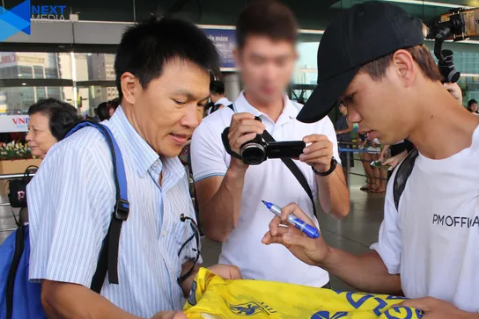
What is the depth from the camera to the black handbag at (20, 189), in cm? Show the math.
Edge pixels: (30, 165), (17, 208)
Actual size across the view ≈ 34.2 cm
Apparent size = √((30 − 17)² + (208 − 165)²) = 45 px
Focal length ≈ 490 px
Depth = focal length × actual size ÷ apparent size = 490 × 34.2 ÷ 45 = 372.4 cm
